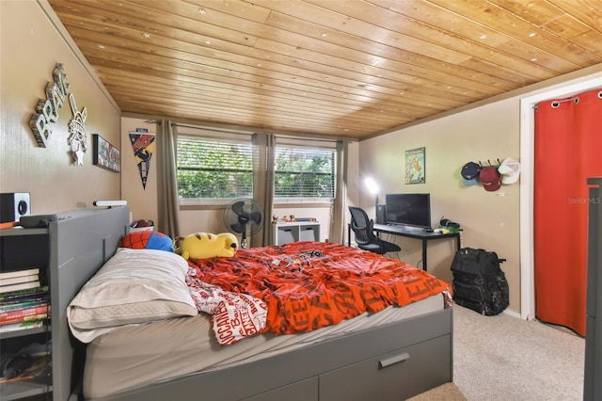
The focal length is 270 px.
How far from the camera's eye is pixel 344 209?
15.7 ft

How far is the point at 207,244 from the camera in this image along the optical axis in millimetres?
2342

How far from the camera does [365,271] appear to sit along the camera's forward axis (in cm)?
193

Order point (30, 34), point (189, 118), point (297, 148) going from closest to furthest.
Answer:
point (30, 34) → point (189, 118) → point (297, 148)

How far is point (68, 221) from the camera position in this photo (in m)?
1.01

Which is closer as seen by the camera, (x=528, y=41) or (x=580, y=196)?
(x=528, y=41)

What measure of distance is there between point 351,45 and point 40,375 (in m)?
2.30

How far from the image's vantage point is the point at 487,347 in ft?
7.12

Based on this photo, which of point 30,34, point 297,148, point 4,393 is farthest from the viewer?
point 297,148

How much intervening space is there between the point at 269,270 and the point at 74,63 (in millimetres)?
1948

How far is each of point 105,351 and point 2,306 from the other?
0.36 metres

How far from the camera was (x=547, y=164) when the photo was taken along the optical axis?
100.0 inches

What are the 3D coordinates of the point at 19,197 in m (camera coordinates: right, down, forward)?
(-1.19, -0.01, 1.15)

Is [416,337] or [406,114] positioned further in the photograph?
[406,114]

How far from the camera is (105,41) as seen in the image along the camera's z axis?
1820mm

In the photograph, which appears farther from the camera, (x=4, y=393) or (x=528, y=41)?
(x=528, y=41)

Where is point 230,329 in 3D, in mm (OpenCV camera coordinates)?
(-305, 563, 1188)

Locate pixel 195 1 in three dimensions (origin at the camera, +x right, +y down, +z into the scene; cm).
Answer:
(-57, -106, 146)

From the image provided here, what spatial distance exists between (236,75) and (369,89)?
4.19 ft

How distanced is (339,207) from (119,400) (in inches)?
157

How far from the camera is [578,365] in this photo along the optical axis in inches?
75.7

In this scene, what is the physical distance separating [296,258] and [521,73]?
2514 mm

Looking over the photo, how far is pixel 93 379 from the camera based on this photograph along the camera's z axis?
3.39 feet
